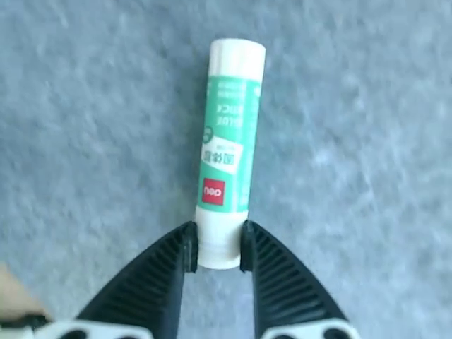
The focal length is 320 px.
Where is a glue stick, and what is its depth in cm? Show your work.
Position in the image: (237, 59)
Edge pixels: (216, 268), (239, 39)
Span in pixels = √((239 − 216)² + (268 − 39)²) = 230 px
True span ≈ 8.0 cm
Distance = focal length × true span / span in pixels = 320 × 8.0 / 230 = 11.1 cm
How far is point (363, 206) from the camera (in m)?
0.136
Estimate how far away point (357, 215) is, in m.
0.137
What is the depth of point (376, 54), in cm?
12.1
